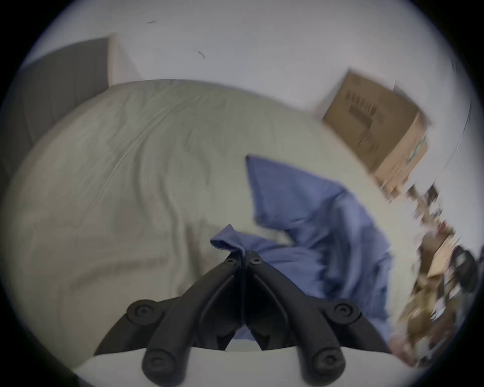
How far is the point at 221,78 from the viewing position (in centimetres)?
64.7

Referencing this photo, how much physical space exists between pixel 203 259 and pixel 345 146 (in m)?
0.96

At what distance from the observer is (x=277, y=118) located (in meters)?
0.54

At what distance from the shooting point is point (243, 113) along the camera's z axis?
431 millimetres

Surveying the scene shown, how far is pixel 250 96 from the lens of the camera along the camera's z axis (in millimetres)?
656

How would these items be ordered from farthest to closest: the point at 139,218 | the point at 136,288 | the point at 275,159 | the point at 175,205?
the point at 275,159
the point at 175,205
the point at 139,218
the point at 136,288

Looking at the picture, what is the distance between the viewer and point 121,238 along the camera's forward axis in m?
0.11

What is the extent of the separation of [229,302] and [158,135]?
27.5cm

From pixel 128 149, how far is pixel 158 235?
164 mm

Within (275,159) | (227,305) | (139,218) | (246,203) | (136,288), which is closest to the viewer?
(227,305)

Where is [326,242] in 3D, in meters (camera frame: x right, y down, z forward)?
(0.124, 0.072, 0.182)

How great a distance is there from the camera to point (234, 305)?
0.247 ft

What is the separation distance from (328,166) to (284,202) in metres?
0.33

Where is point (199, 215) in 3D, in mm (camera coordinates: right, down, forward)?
(-51, 25, 166)

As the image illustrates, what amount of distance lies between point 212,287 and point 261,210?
5.50 inches

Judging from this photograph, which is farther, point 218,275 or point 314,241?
point 314,241

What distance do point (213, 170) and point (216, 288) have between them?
0.591 ft

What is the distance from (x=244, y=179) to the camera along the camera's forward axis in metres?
0.23

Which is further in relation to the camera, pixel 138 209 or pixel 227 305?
pixel 138 209

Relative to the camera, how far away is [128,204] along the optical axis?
137 millimetres

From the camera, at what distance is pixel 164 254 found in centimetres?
12.3

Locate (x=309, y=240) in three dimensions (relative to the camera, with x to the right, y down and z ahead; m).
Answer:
(0.096, 0.066, 0.182)

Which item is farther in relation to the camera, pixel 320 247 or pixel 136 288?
pixel 320 247
